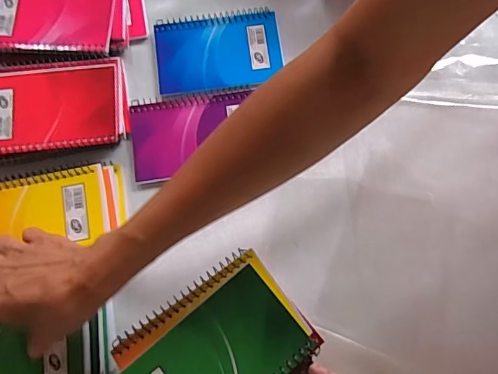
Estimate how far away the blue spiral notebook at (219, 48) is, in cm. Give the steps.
Edge pixels: (155, 62), (280, 46)
Actual span ≈ 13.2 cm
Apparent span = √((280 − 155)² + (62 − 46)²) = 126 px
Focal length ≈ 440 px
Distance from the camera = focal length × actual span / apparent span = 440 × 13.2 / 126 = 46.1 cm
